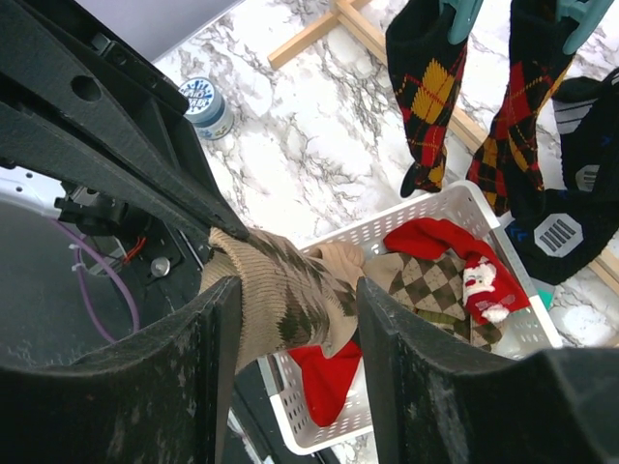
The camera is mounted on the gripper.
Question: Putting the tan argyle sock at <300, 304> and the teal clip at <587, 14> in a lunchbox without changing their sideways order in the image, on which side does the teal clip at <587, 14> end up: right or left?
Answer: right

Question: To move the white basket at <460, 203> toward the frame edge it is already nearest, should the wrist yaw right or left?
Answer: left

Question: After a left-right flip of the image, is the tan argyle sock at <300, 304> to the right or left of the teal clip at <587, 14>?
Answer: right

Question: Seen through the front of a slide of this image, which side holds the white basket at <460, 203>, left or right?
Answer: right

